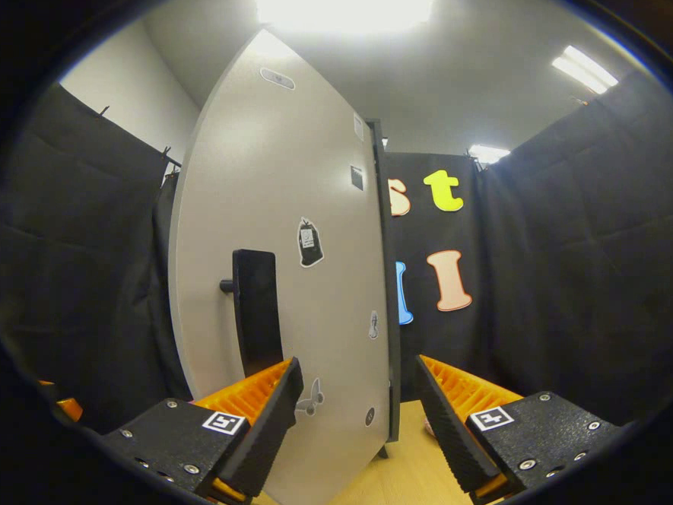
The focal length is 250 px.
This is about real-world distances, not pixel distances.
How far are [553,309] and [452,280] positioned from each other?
0.452 metres

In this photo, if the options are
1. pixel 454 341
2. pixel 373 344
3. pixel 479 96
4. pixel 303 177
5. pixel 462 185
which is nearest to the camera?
pixel 303 177

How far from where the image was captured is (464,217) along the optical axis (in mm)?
993

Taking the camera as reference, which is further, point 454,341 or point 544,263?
point 454,341

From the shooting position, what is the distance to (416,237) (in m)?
0.984

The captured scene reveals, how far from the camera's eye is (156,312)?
0.803 m

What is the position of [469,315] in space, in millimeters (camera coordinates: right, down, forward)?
(545, 298, 871)

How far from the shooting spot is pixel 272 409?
8.9cm

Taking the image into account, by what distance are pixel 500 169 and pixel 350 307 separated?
3.643 ft

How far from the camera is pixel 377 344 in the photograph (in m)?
0.353

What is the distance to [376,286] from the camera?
1.224 feet

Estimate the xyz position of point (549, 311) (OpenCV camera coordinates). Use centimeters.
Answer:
(76.6, 24.9, 61.1)

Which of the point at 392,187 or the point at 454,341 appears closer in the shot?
the point at 454,341

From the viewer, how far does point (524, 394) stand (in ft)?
1.940

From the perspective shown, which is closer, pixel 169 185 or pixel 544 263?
pixel 544 263

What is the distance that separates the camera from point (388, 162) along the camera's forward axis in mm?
1108

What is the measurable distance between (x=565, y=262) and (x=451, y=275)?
0.483 metres

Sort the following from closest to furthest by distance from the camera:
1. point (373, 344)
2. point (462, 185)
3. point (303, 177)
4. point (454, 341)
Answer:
point (303, 177) < point (373, 344) < point (454, 341) < point (462, 185)

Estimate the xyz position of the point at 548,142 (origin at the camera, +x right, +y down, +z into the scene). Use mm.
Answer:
(847, -513, 607)

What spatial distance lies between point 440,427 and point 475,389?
0.090 ft

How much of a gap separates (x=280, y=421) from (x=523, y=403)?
11.4cm

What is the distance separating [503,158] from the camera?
34.86 inches

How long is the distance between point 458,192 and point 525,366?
938 mm
